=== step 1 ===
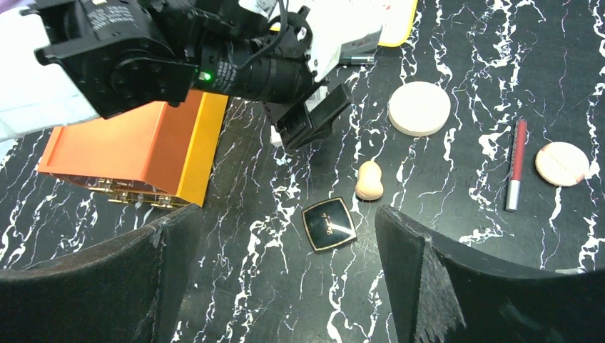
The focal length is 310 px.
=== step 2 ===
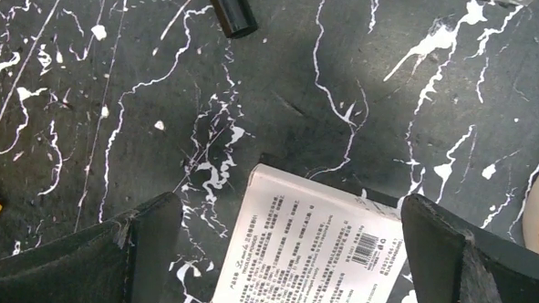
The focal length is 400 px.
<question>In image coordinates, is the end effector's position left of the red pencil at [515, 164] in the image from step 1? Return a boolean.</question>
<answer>true</answer>
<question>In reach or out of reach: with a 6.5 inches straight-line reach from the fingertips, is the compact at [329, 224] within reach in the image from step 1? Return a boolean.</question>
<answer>false</answer>
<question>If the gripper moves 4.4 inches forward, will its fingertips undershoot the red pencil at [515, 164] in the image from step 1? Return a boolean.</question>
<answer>true</answer>
